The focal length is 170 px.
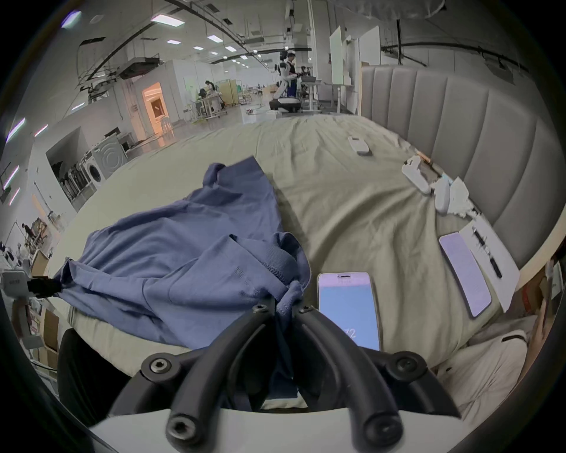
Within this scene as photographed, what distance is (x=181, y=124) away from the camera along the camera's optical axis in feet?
16.250

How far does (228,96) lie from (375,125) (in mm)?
6928

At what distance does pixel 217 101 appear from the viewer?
4640mm

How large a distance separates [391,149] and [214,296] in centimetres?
63.3

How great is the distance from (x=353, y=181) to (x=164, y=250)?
39.9 centimetres

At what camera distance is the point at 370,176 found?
1.165 feet

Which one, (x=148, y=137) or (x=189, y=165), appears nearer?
(x=189, y=165)

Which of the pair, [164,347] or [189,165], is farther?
[189,165]

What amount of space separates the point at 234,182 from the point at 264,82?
7.117m

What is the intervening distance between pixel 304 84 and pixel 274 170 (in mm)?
3881

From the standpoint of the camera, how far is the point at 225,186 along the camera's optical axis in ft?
1.094

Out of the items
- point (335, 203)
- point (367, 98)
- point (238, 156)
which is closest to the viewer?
point (335, 203)

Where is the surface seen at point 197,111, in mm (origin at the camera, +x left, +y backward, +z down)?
(3248, -4813, -4350)

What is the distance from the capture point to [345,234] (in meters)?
0.249

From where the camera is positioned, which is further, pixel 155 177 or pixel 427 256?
pixel 155 177

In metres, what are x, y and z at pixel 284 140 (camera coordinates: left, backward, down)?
(-0.004, -0.553, -0.310)

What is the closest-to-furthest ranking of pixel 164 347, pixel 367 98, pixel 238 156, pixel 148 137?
pixel 164 347 → pixel 238 156 → pixel 367 98 → pixel 148 137

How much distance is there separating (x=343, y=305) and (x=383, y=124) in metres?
0.868

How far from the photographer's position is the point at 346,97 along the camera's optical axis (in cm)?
306.2

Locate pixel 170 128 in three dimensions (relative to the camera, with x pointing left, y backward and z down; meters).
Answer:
(4.321, -4.741, -3.753)

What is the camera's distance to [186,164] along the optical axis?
1.715ft

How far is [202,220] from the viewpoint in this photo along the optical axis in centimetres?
27.7

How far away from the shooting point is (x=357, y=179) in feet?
1.145
